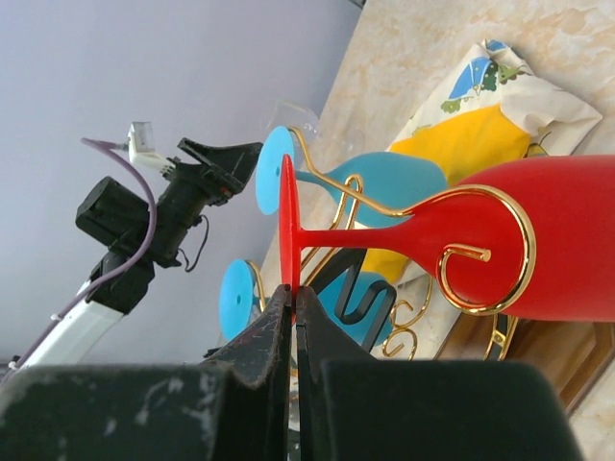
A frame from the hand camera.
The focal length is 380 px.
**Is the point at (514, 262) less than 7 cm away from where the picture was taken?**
no

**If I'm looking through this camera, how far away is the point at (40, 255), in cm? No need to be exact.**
roughly 76 cm

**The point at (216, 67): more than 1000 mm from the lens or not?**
no

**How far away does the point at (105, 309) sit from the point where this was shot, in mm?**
roughly 497 mm

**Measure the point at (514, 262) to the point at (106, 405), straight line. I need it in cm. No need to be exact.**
roughly 15 cm

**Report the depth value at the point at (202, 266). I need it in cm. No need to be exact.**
roughly 93 cm

